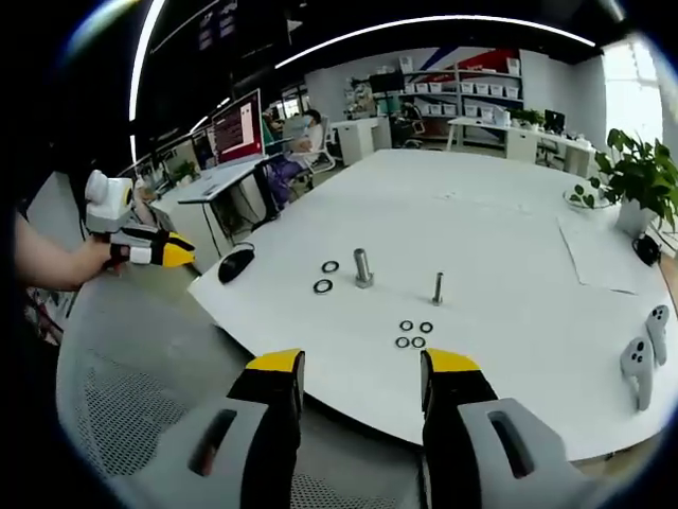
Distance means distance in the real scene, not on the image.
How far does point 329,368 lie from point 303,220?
0.45 metres

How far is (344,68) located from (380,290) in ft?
20.38

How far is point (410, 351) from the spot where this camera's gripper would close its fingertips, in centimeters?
17.0

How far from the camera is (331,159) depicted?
241.2 centimetres

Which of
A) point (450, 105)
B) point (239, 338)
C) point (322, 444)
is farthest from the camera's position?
point (450, 105)

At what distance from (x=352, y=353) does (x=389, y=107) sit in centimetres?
437.3

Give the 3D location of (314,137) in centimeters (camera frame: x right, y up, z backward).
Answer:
(-44.7, 129.6, -223.5)

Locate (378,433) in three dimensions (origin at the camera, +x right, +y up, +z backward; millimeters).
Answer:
(28, -205, -193)

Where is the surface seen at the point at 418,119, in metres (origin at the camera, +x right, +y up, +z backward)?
(1.431, 2.967, -4.169)

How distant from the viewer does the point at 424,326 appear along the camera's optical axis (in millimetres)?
295

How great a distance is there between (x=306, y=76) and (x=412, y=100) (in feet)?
9.37

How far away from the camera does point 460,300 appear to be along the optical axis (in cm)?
31.4

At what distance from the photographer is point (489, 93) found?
3316mm

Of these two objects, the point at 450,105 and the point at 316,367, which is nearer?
the point at 316,367

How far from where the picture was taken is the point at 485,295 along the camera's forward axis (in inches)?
12.18

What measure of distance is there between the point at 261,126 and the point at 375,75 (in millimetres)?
3865

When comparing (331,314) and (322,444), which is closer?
(322,444)

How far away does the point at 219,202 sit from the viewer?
7.105ft

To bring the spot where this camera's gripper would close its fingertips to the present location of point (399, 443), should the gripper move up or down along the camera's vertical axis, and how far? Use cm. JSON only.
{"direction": "down", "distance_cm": 15.7}

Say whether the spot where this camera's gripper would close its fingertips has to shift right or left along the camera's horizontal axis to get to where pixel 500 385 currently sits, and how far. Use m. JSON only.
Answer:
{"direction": "right", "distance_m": 0.167}

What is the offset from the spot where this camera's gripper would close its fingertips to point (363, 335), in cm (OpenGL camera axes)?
(0.2, -6.0, -17.4)

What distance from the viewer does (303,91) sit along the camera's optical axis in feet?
15.62

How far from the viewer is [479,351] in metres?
0.24

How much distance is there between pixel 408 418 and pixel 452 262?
0.28 m

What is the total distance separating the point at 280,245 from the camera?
539 millimetres

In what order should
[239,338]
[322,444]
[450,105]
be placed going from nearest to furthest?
[322,444]
[239,338]
[450,105]

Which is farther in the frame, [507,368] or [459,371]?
[507,368]
